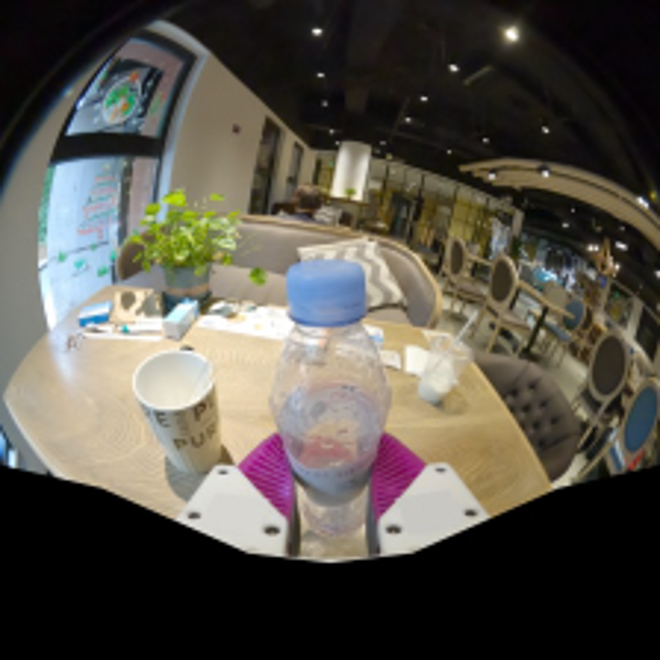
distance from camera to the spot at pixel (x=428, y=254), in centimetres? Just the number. 555.5
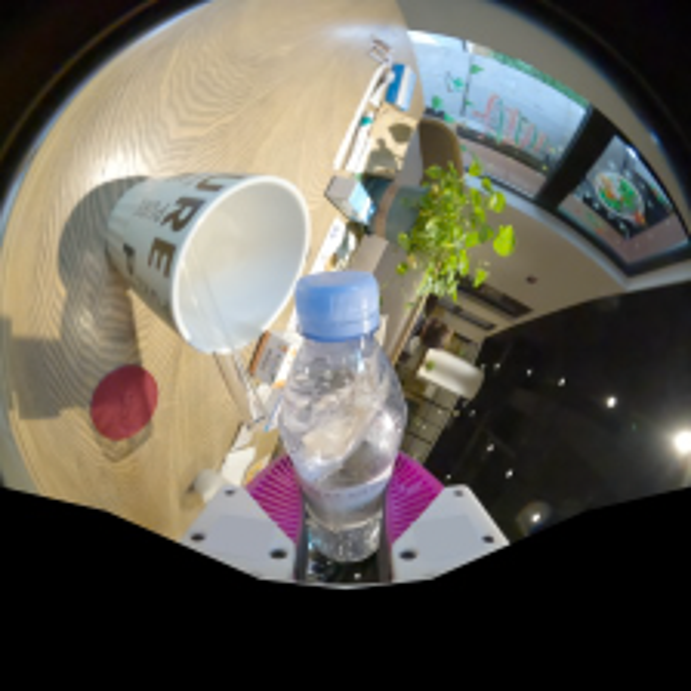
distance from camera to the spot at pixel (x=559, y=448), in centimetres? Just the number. 212.3
